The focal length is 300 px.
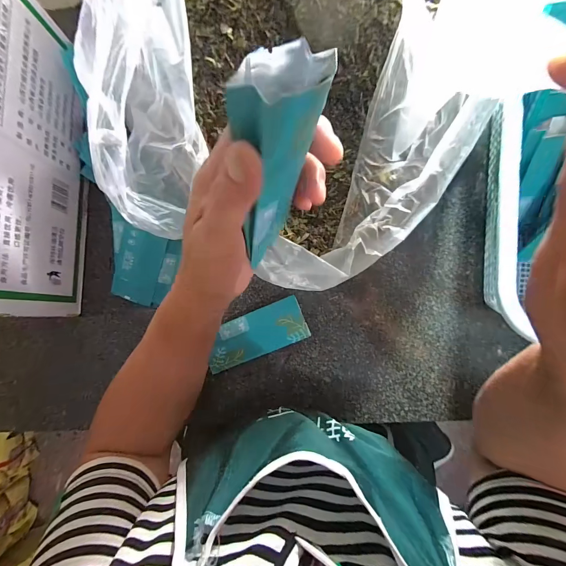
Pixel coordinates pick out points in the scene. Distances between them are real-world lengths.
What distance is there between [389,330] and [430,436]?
0.684 feet

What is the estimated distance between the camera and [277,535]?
19.1 centimetres

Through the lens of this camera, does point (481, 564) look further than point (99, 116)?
No

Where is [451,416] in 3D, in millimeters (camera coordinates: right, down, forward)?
(197, 159, 365)

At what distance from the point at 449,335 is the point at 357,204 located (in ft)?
0.67

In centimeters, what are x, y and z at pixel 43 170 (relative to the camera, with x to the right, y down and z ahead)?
(-27.4, -12.8, 33.6)

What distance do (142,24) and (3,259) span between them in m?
0.25

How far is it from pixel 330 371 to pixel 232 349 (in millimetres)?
124

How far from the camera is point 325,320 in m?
0.38

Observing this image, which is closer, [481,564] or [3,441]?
[481,564]

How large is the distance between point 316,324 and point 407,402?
141 mm

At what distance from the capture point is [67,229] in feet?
1.21

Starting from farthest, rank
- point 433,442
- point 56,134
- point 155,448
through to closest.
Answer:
point 433,442
point 56,134
point 155,448

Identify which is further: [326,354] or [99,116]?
[326,354]

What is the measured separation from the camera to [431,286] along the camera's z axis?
15.08 inches

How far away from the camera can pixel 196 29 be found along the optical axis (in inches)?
9.98

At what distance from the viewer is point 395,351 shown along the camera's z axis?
37.6 cm

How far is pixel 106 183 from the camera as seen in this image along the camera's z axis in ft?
0.82

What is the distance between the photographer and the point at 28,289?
313 mm

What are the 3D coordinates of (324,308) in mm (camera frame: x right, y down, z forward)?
(52, 33, 384)

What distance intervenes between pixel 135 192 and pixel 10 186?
143 mm

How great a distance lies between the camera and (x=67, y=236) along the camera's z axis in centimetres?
37.0

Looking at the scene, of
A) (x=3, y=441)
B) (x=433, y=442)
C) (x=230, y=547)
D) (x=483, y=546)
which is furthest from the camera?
(x=3, y=441)
